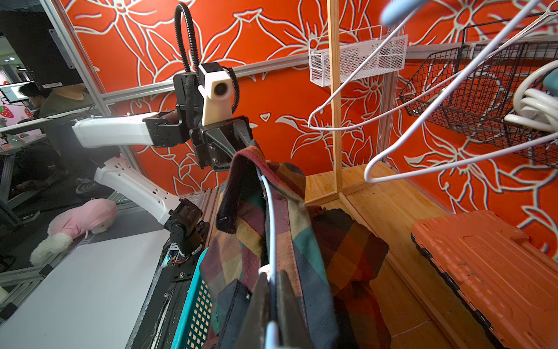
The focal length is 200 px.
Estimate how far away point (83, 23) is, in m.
0.59
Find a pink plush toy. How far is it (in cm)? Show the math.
Position in the image: (91, 217)
Opposite edges: (62, 212), (75, 237)
Span in pixels = √((75 - 62)² + (237 - 212)²) = 28 px
Actual span ≈ 10.1 cm
Distance = focal length × actual span / span in pixels = 200 × 10.1 / 28 = 72.1 cm
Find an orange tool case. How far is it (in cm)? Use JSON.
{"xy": [500, 275], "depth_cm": 35.3}
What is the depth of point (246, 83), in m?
0.70
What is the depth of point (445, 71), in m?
0.52
